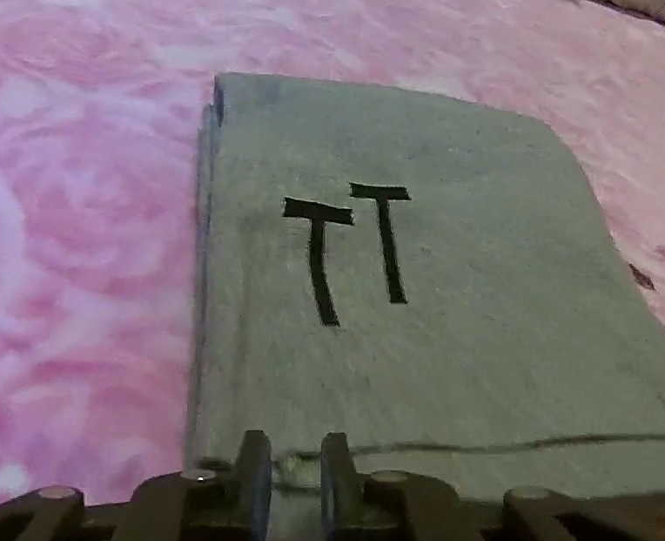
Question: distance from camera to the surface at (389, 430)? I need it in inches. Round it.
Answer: 7 in.

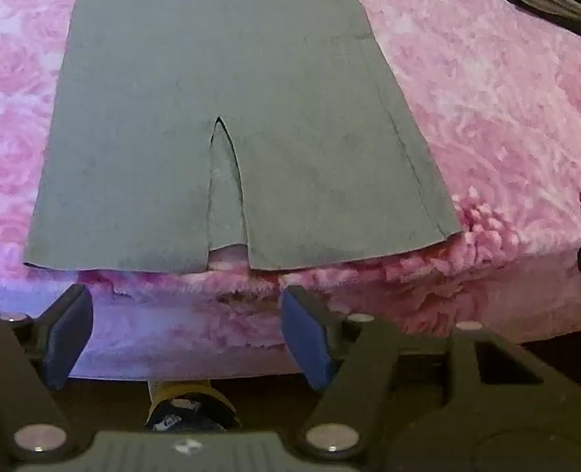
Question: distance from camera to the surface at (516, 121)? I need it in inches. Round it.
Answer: 26 in.

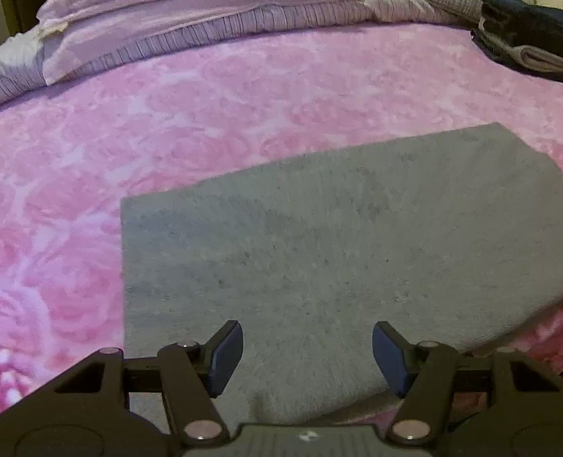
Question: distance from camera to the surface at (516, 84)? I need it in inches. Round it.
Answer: 21 in.

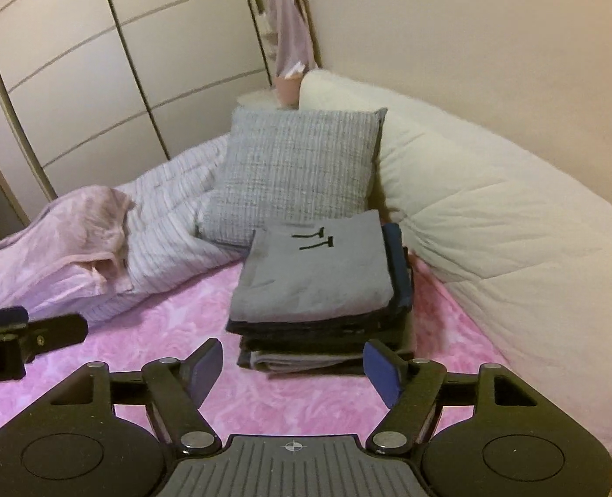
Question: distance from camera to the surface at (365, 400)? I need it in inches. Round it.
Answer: 19 in.

